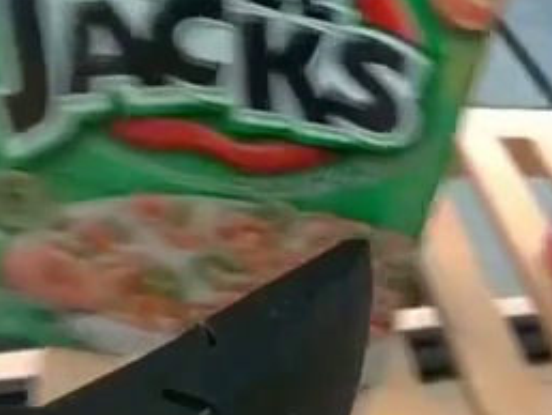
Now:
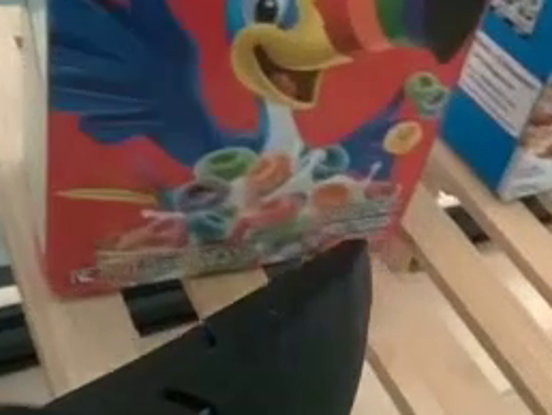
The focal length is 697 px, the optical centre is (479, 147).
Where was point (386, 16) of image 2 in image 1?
out of view
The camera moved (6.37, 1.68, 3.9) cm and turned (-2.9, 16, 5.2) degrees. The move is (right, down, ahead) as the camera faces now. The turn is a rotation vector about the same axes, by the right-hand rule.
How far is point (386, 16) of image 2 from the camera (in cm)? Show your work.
In image 1: out of view, so can't triangulate
Depth by eye ~ 11.7 cm
